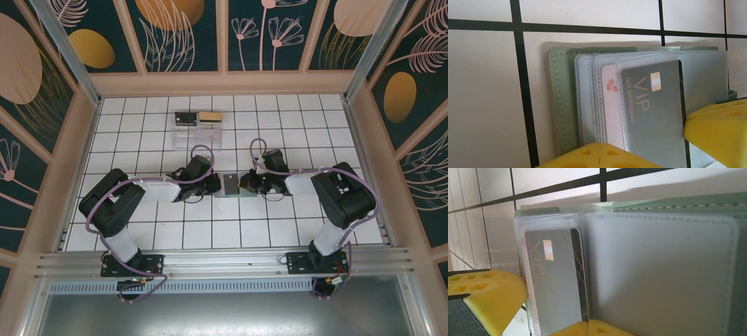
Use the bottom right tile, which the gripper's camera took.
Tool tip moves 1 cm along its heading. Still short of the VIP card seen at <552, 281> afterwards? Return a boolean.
True
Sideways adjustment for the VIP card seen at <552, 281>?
2.0 cm to the left
